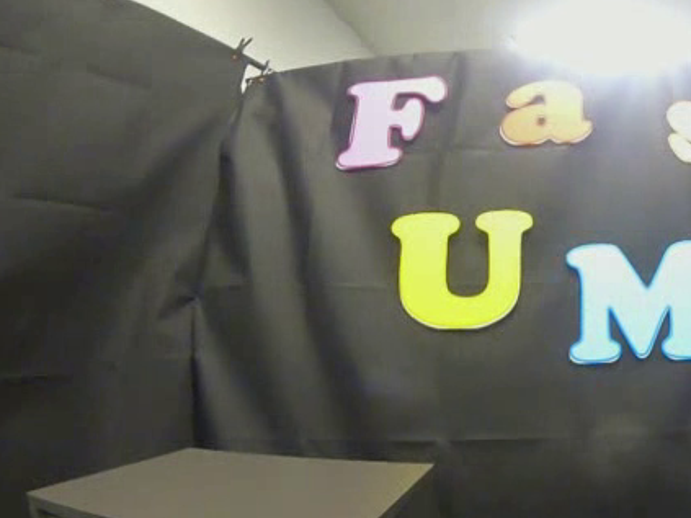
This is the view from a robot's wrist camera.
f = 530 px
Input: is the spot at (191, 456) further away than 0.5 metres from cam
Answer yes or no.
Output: yes
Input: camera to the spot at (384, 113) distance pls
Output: 1.46 metres
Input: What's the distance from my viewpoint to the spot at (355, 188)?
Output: 1.39 metres
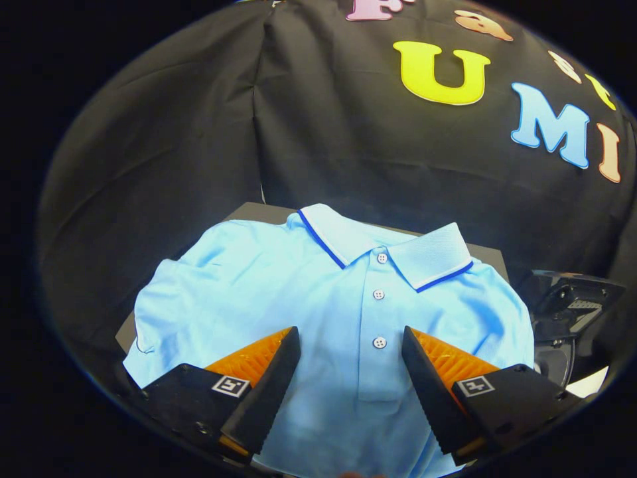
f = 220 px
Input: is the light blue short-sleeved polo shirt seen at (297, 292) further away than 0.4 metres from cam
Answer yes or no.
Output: no
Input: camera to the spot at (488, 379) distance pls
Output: 0.05 metres
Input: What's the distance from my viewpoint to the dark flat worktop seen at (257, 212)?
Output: 0.34 metres
